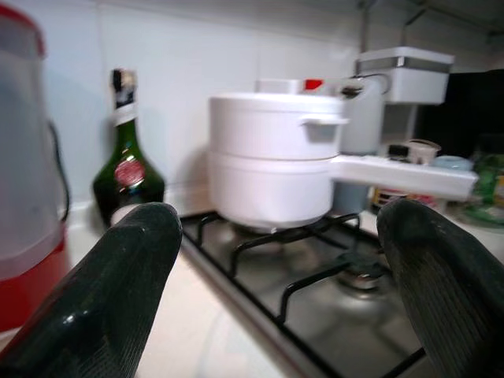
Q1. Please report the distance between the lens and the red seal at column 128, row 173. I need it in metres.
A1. 0.427m

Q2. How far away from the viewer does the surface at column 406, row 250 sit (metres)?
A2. 0.081m

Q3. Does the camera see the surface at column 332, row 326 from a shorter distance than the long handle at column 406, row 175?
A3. yep

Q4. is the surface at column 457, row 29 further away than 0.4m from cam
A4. yep

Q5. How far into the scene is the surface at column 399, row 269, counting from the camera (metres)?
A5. 0.087m

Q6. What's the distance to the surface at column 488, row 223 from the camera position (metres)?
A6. 0.564m

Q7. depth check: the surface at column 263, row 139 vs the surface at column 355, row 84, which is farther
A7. the surface at column 355, row 84

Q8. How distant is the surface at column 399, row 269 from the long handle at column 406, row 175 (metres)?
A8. 0.351m

